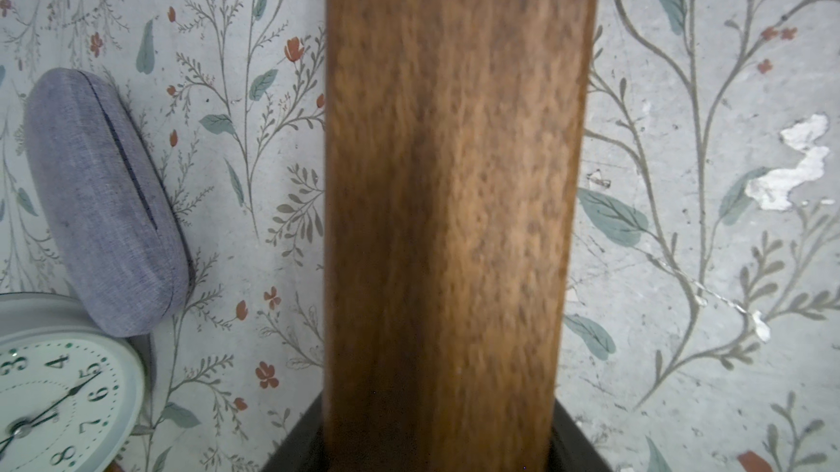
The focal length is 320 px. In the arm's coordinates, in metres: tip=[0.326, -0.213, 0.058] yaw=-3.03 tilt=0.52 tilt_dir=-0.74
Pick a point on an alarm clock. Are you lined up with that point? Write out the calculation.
Alarm clock: pixel (72, 374)
Where the gripper would land: (482, 327)
Gap right in the image ≈ -0.214 m
Gap up in the image ≈ -0.036 m
Image right, in the arm's axes = (cos(yaw), sin(yaw)) = (cos(-3.03), sin(-3.03)) = (-0.994, -0.111)
Image up, in the arm's axes = (-sin(yaw), cos(yaw)) = (0.111, -0.994)
Move = gap right × image right + gap up × image up = -0.214 × (-0.994, -0.111) + (-0.036) × (0.111, -0.994) = (0.209, 0.060) m
New position = tip + move = (0.326, -0.213) + (0.209, 0.060) = (0.535, -0.153) m
Distance to move = √(0.209² + 0.060²) = 0.217 m
Lined up (within 0.02 m)? 0.217 ≥ 0.02, so no
